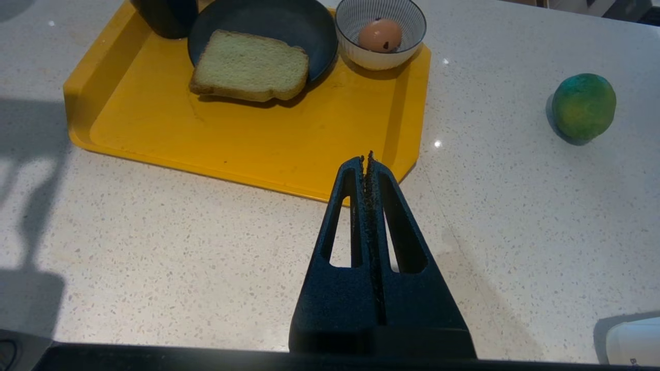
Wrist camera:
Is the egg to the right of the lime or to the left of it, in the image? left
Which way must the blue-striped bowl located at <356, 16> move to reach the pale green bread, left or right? left
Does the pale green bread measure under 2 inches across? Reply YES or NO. NO
